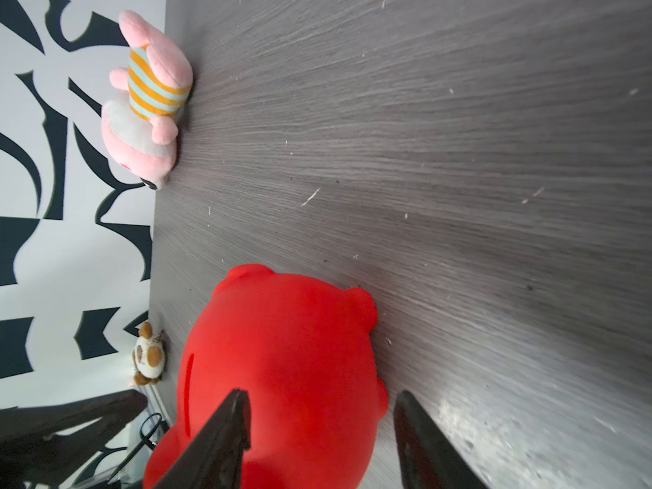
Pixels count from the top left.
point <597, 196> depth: 10.0 centimeters
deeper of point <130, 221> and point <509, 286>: Point <130, 221>
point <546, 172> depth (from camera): 11.1 centimeters
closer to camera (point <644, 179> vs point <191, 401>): Point <644, 179>
